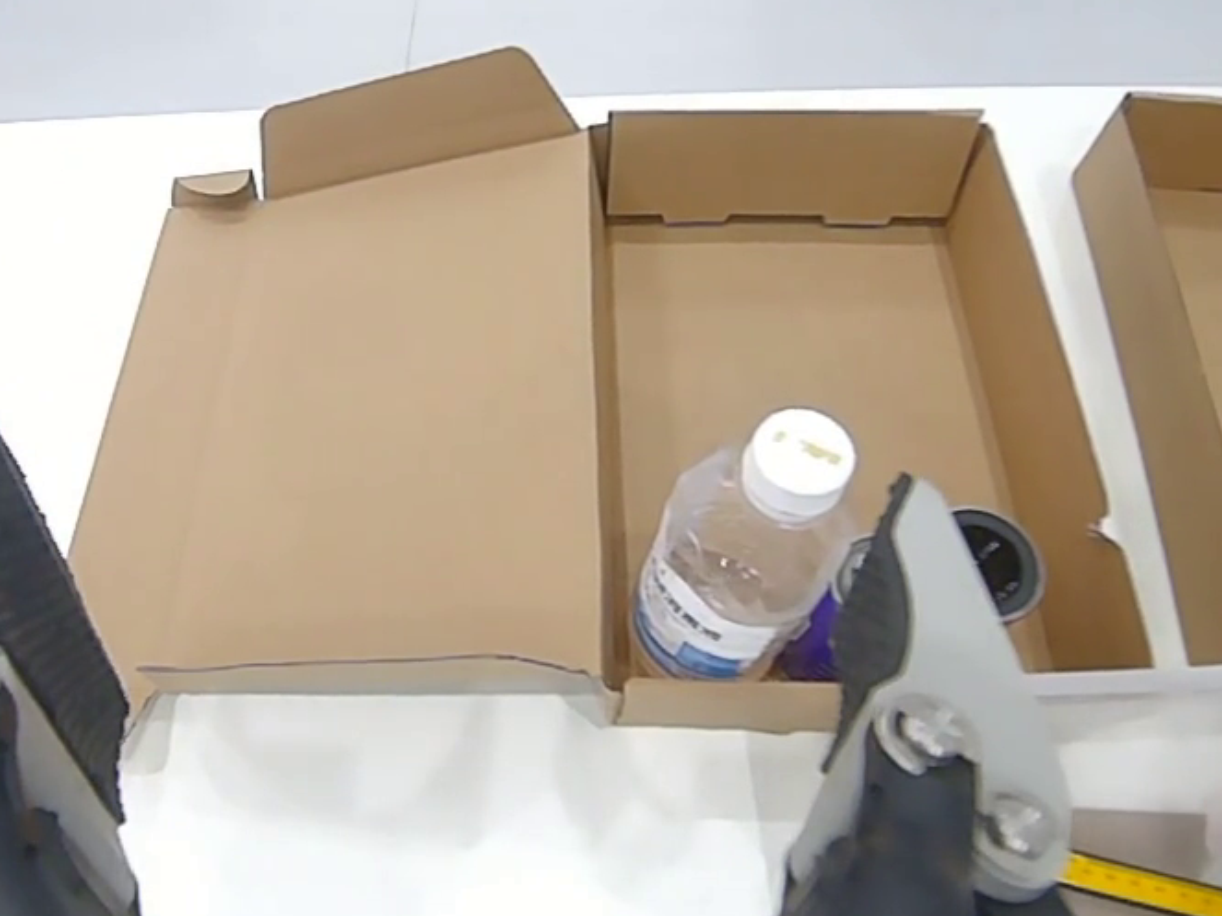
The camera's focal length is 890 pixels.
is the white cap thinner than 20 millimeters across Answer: no
